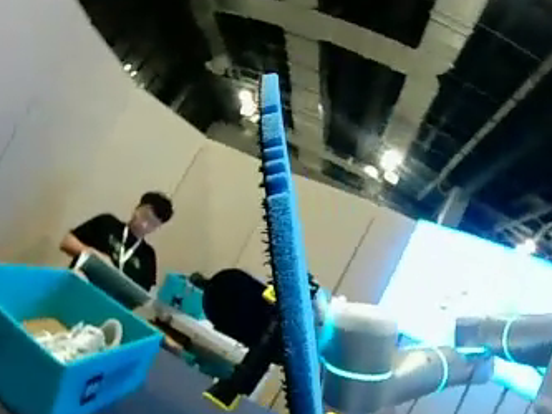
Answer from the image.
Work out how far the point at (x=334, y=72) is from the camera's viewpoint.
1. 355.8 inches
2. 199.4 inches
2
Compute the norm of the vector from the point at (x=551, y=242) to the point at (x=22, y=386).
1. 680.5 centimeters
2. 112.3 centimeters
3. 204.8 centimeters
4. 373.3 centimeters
1
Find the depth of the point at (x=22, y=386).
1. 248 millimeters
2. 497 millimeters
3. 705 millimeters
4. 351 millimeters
4
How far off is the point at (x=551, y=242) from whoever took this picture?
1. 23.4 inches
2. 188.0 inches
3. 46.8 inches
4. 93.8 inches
2
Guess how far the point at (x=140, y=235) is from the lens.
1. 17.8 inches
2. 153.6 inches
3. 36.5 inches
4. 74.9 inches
4
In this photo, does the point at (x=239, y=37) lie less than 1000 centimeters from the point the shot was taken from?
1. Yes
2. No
1
